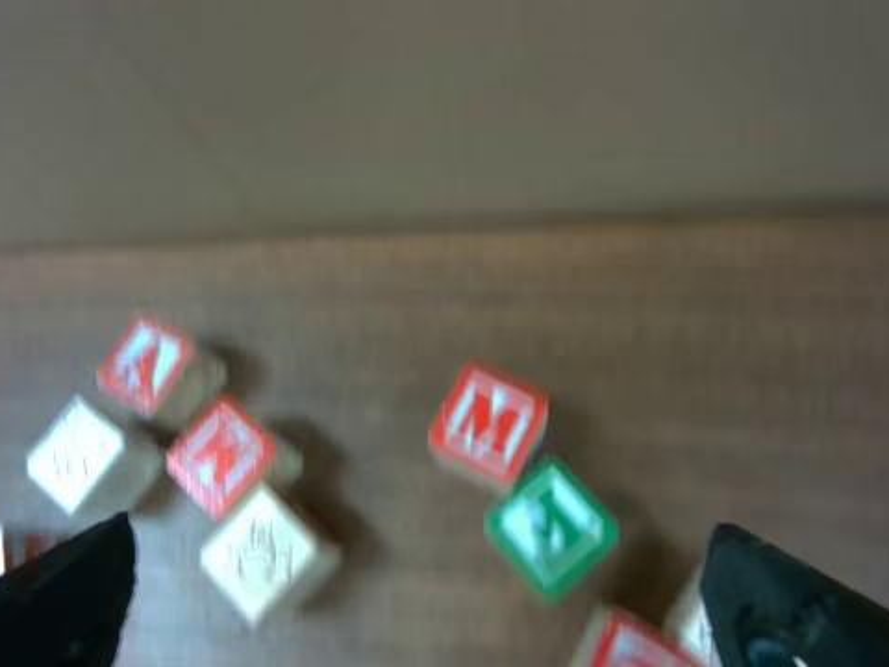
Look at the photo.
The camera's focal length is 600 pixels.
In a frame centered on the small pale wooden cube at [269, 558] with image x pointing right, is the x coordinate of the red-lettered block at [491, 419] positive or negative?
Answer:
positive
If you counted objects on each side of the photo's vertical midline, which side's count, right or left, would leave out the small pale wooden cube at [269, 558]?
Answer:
right
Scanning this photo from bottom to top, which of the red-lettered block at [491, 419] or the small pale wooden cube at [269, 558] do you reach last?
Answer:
the red-lettered block
